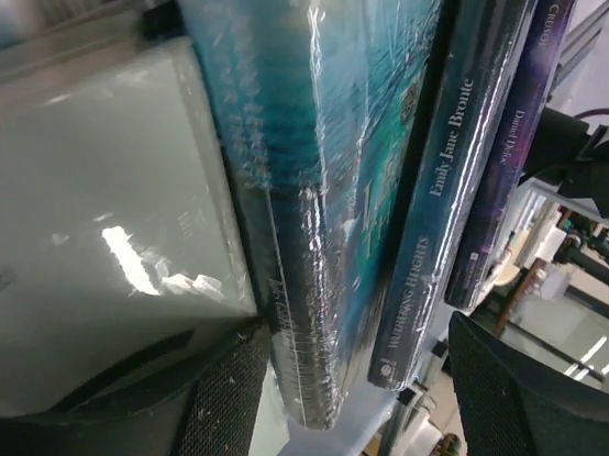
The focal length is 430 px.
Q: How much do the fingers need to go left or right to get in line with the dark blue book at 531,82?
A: Right 7.7 cm
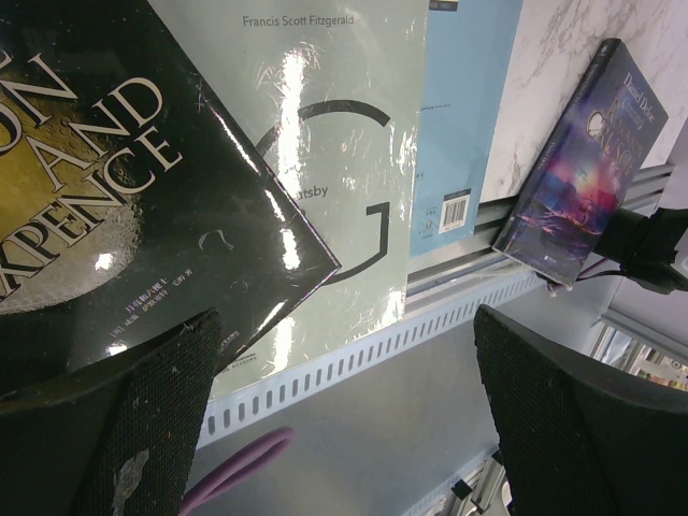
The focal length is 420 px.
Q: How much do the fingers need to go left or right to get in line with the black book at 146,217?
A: Left 7.7 cm
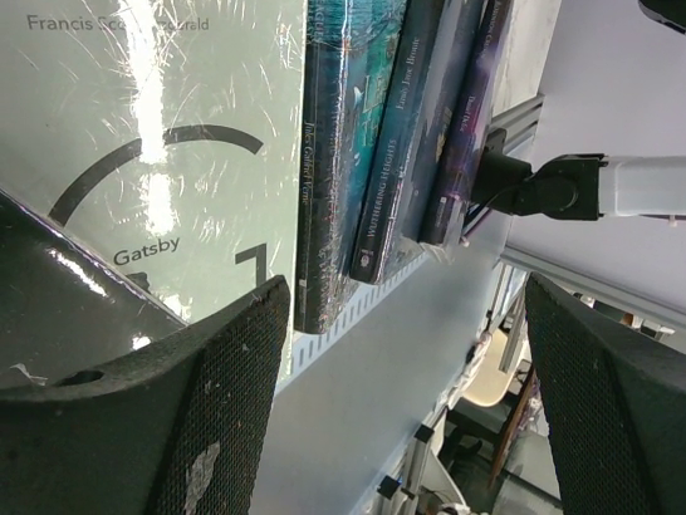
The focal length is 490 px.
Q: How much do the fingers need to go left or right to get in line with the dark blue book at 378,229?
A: Left 1.5 cm
